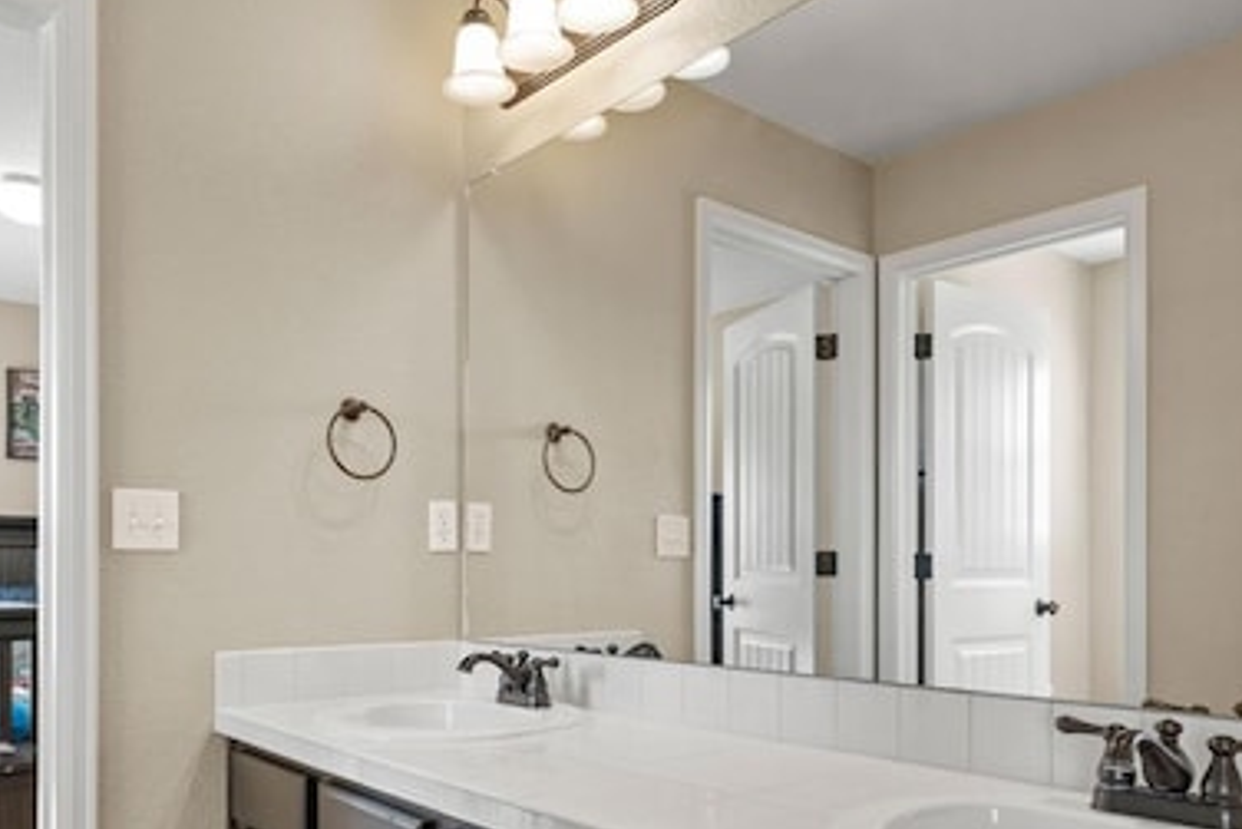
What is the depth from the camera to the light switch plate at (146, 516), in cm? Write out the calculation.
Edge pixels: (110, 520), (181, 520)
Real span across the line of sight ≈ 13.6 cm
Apparent span = 181 − 110 = 71 px
Focal length ≈ 1010 px
Distance from the camera = focal length × real span ÷ apparent span = 1010 × 13.6 ÷ 71 = 193.5 cm
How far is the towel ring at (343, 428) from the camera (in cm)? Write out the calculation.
Edge pixels: (361, 398), (361, 482)
Real span across the line of sight ≈ 18.7 cm
Apparent span = 482 − 398 = 84 px
Distance from the camera = focal length × real span ÷ apparent span = 1010 × 18.7 ÷ 84 = 224.8 cm
